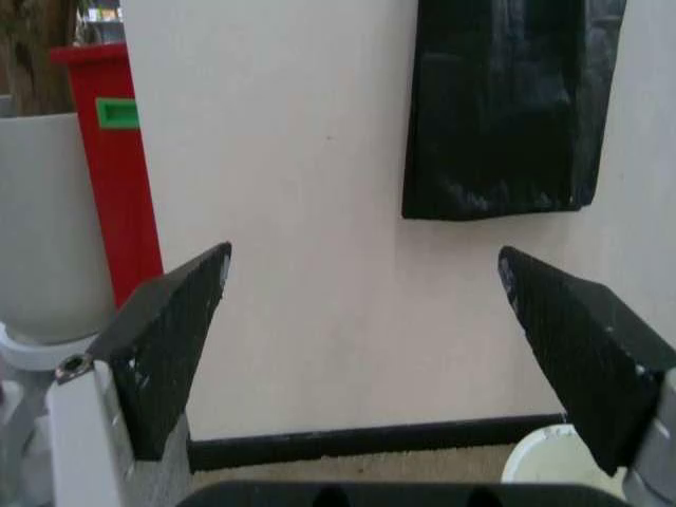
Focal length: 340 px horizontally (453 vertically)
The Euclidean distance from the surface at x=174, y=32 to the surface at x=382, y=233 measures 0.37 m.
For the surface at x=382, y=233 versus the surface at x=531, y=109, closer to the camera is the surface at x=531, y=109.
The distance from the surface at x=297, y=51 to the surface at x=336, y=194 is 0.17 m.
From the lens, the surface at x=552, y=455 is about 0.41 m away.
